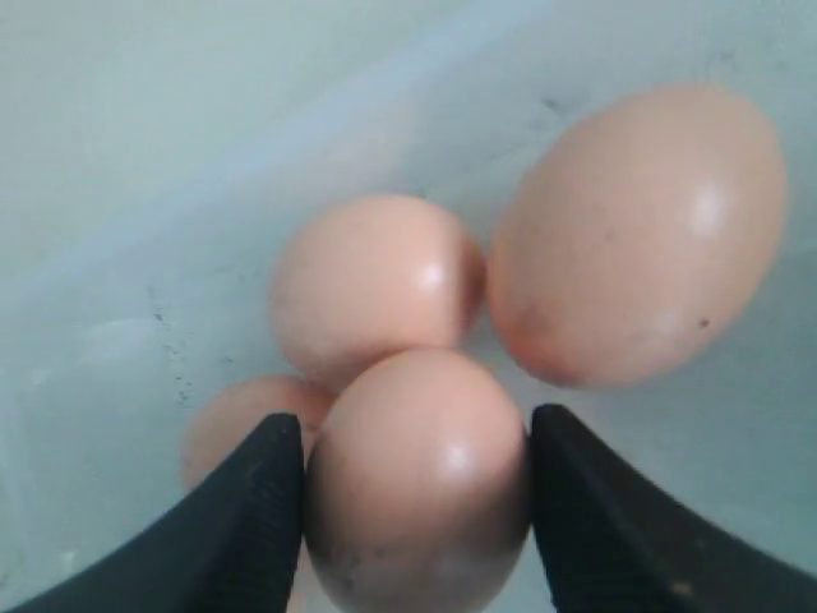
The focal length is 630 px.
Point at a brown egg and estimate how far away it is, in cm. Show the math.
Pixel: (636, 242)
Edge pixels: (546, 155), (733, 320)
Size in the image = sqrt((733 - 546)^2 + (320 - 155)^2) = 249 px
Actual size: about 3.7 cm
Depth = focal length * actual size / size in the image = 630 * 3.7 / 249 = 9.4 cm
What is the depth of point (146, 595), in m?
0.064
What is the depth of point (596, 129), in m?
0.096
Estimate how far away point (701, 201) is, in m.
0.086
